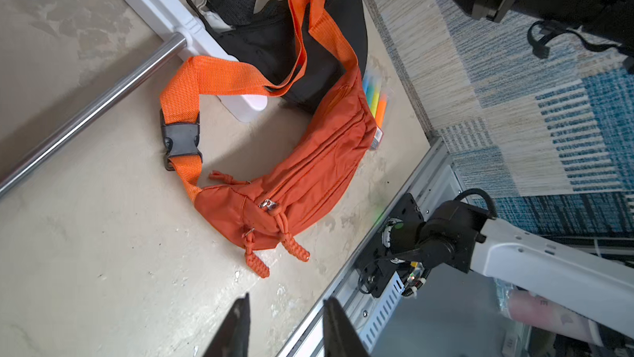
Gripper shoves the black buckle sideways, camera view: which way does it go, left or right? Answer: Left
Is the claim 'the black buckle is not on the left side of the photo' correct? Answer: No
